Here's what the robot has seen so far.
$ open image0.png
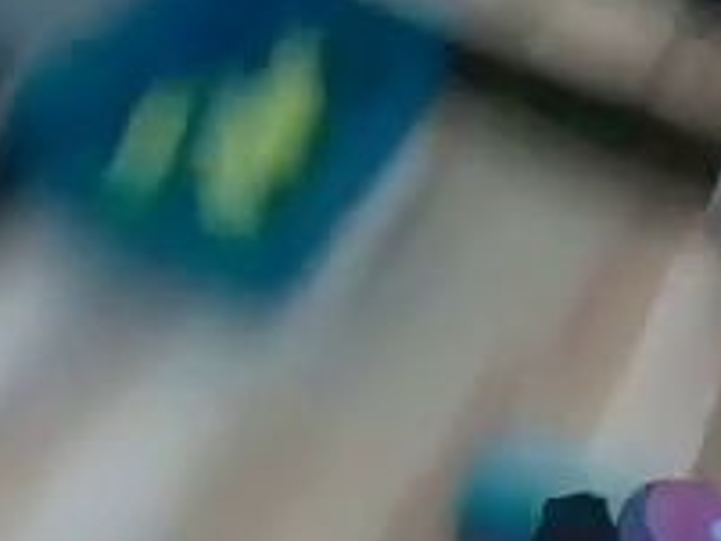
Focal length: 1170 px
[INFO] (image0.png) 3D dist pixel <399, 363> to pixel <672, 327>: 13 cm
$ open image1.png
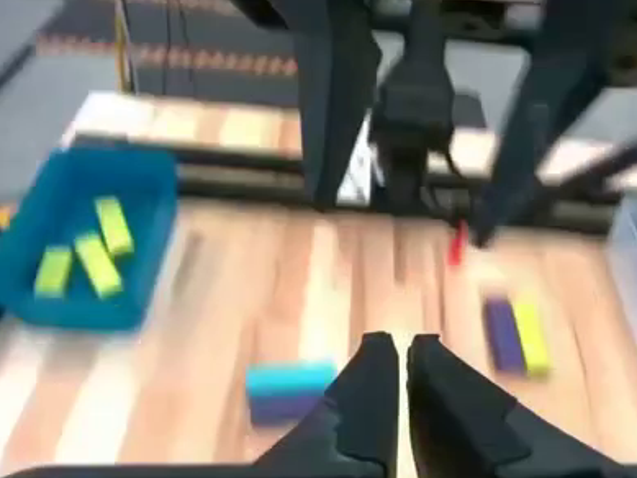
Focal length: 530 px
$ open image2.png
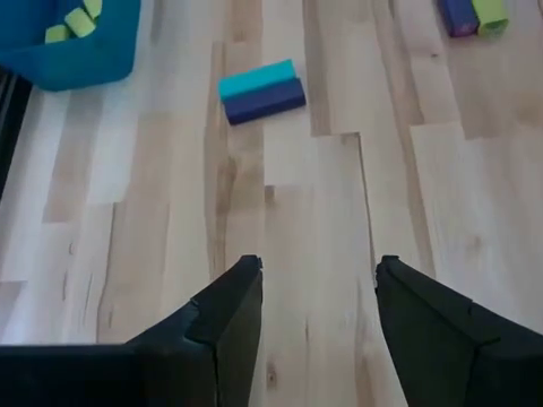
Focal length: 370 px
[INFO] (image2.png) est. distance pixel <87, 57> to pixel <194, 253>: 23 cm
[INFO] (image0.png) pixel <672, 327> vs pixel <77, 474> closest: Pixel <77, 474>
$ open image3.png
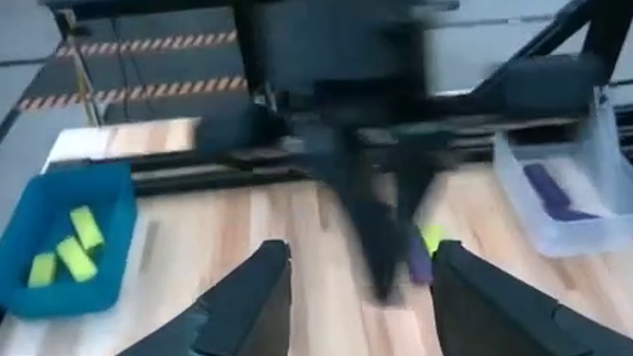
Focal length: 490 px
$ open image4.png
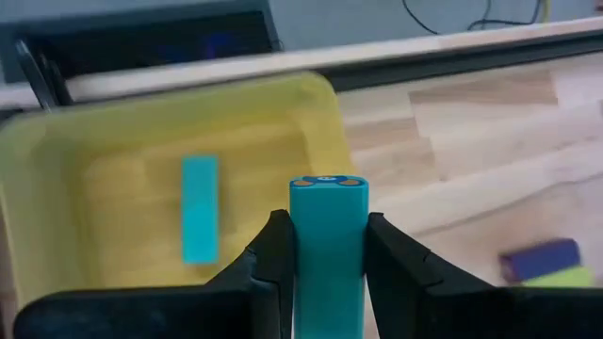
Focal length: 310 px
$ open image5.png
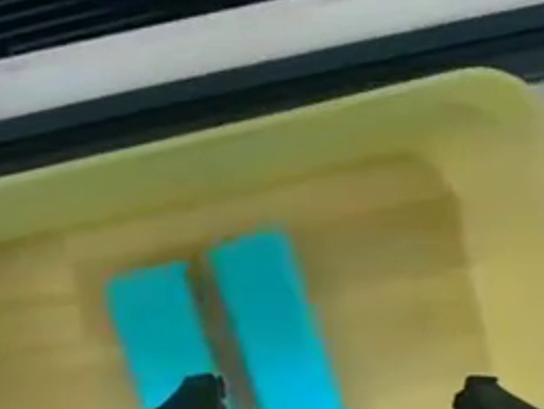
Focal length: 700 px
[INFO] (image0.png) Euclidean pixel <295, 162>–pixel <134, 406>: 15 cm
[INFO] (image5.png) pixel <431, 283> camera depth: 22 cm
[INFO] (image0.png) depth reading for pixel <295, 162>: 58 cm
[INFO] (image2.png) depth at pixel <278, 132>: 34 cm
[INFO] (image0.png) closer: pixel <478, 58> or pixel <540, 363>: Pixel <540, 363>
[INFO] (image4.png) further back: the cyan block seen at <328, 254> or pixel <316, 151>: Pixel <316, 151>
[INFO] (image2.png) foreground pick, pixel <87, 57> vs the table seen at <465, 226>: The table seen at <465, 226>
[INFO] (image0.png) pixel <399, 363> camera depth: 51 cm
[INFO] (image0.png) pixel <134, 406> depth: 49 cm
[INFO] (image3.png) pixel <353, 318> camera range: 51 cm
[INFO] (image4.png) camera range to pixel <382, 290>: 8 cm
